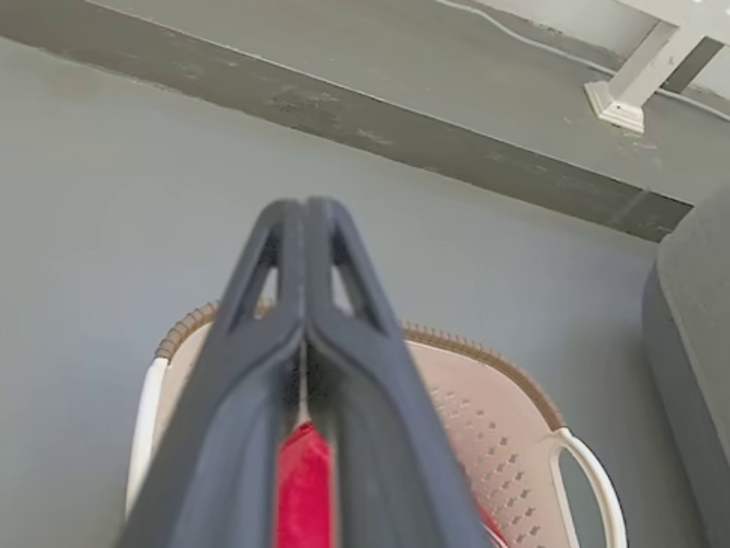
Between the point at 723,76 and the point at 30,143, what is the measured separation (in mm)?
1046

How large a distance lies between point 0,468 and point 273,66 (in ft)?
1.526

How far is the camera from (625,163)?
937mm

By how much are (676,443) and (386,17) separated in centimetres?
57.7

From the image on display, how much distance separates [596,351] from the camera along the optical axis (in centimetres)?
81.5

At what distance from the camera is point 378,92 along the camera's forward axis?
2.636 ft

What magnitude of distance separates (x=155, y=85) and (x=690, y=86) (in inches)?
33.75

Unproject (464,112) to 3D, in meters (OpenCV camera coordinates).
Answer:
(0.114, -0.188, 0.849)

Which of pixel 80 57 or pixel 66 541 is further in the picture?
pixel 80 57

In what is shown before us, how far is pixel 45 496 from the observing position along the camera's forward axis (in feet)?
1.608

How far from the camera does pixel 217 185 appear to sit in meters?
0.718

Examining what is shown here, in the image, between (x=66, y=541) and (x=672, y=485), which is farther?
(x=672, y=485)

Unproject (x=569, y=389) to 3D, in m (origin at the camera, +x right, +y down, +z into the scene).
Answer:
(0.197, 0.109, 0.763)

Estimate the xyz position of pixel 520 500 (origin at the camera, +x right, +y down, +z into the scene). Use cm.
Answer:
(10.4, 15.3, 54.0)

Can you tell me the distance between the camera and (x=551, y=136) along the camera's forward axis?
2.962ft

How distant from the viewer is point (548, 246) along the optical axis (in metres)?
0.890

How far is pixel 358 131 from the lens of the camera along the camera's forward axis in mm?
824

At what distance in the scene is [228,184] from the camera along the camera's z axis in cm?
72.5

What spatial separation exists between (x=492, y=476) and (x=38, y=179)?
450 mm

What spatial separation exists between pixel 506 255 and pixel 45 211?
494mm

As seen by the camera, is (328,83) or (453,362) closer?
(453,362)
